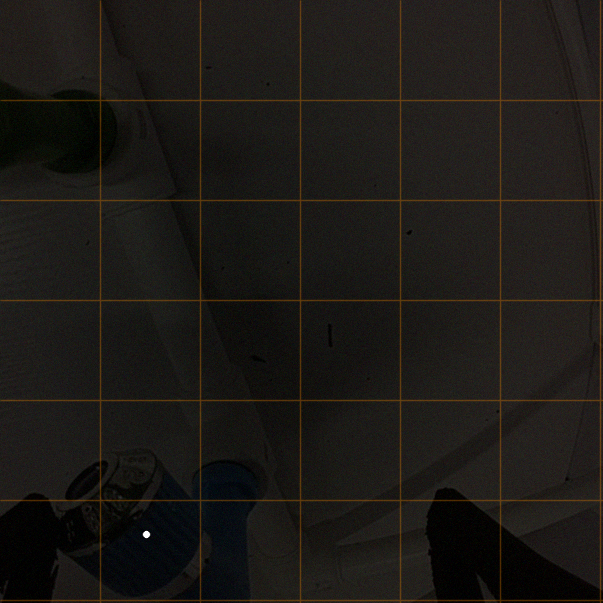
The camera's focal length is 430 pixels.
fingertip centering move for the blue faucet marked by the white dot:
Left: 25 mm, then down: 1 mm
